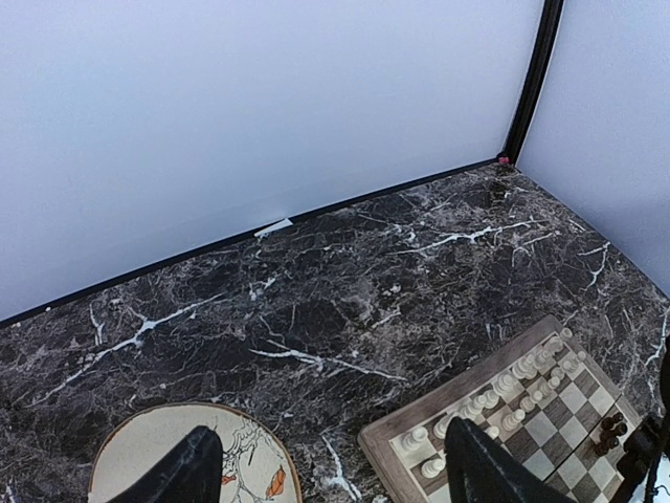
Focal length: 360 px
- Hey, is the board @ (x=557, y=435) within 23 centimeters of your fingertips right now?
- no
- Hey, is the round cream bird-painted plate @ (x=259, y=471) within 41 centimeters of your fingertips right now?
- yes
